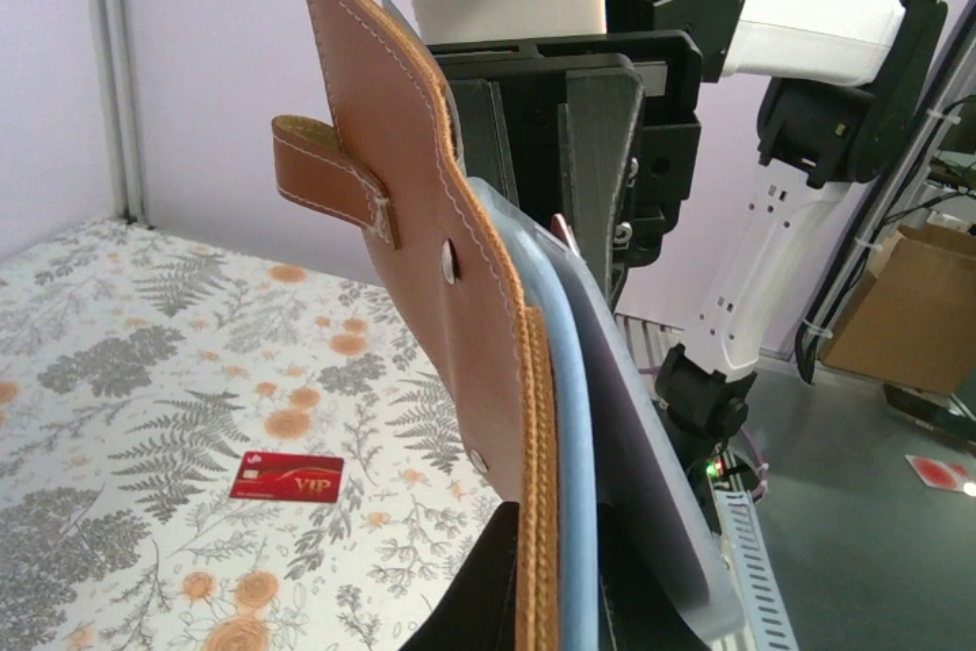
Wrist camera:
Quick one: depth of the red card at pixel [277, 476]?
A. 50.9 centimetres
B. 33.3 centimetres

A.

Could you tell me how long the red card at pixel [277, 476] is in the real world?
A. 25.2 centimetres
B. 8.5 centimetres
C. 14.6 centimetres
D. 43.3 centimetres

B.

